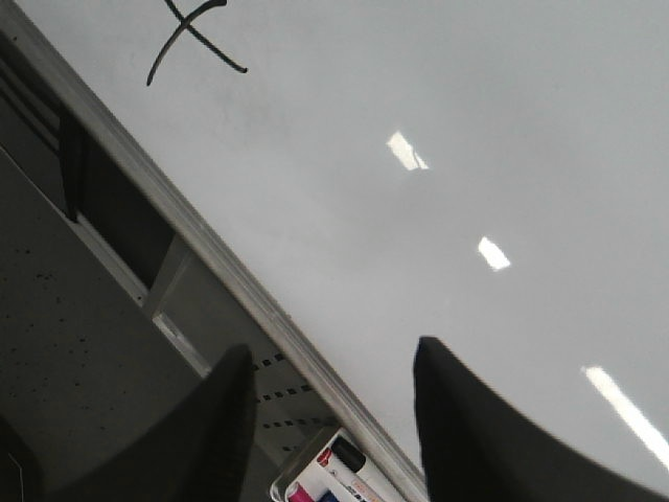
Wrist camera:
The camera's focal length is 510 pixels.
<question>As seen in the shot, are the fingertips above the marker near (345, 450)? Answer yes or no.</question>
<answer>Yes.</answer>
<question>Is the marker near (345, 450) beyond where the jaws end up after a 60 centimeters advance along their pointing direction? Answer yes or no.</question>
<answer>No.</answer>
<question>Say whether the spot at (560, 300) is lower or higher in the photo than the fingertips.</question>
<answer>Higher.</answer>
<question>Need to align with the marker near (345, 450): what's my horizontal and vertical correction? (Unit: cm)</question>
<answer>Right by 0.9 centimeters / down by 27.3 centimeters.</answer>
